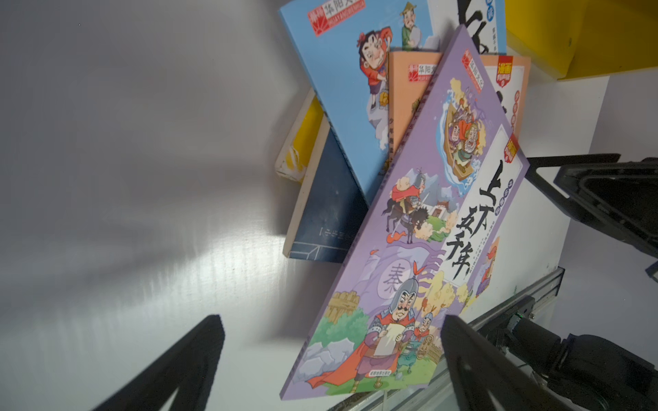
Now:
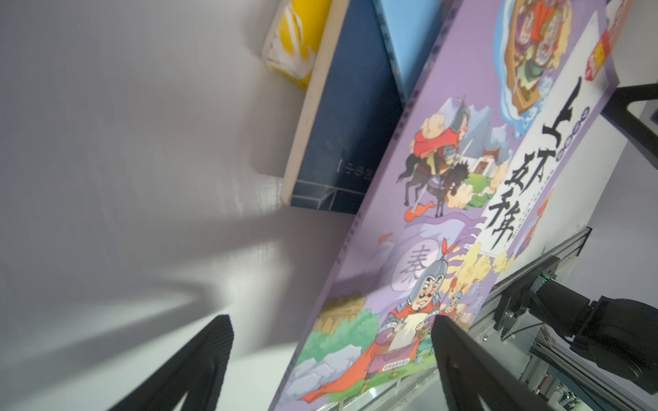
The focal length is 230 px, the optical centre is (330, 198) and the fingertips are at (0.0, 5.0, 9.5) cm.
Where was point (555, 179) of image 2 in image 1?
[497, 229]
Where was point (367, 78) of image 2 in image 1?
[337, 182]
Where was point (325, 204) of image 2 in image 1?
[311, 256]
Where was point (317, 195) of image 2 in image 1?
[306, 250]
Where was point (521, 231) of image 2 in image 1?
[476, 268]
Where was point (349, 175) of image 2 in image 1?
[327, 236]
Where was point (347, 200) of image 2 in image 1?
[328, 253]
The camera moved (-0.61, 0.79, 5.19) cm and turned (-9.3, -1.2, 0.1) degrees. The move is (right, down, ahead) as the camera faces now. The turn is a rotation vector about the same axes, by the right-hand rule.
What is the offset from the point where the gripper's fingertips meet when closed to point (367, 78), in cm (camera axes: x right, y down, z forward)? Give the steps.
In image 1: (337, 182)
Lens distortion: small, but non-square pixels can throw off triangulation
Depth ≈ 7.9 cm
Right of the camera ≈ 1.3 cm
Down from the camera ≈ -3.9 cm
From the fingertips = (right, down, depth) − fingertips = (1.3, -3.9, 7.9) − (0.0, 5.0, 9.5) = (1.3, -8.9, -1.6) cm
Between the fingers? no
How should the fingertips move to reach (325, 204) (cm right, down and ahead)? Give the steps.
In image 1: (311, 256)
Lens distortion: small, but non-square pixels can throw off triangulation
Depth ≈ 9.0 cm
Right of the camera = (x − centre x) × depth ÷ focal length = (325 − 330) × 9.0 ÷ 230 = -0.2 cm
Down from the camera = (y − centre y) × depth ÷ focal length = (204 − 198) × 9.0 ÷ 230 = 0.2 cm
From the fingertips = (right, down, depth) − fingertips = (-0.2, 0.2, 9.0) − (0.0, 5.0, 9.5) = (-0.2, -4.8, -0.5) cm
Between the fingers? no
